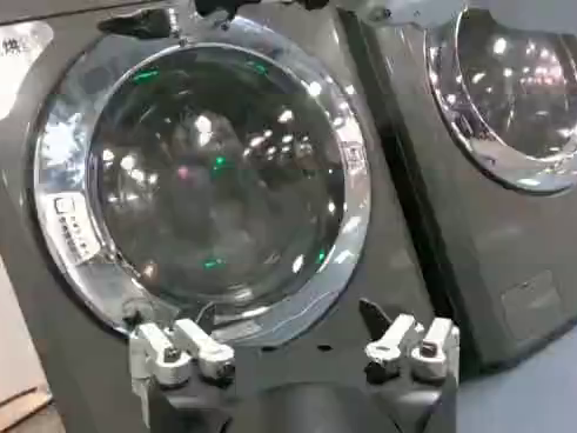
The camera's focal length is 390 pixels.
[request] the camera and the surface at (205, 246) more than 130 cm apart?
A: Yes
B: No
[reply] B
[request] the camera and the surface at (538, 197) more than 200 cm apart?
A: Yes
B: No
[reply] B
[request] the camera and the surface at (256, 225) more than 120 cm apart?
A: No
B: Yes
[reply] A
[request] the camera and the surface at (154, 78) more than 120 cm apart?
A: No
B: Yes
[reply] A
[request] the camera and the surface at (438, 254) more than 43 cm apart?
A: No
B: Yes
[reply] B
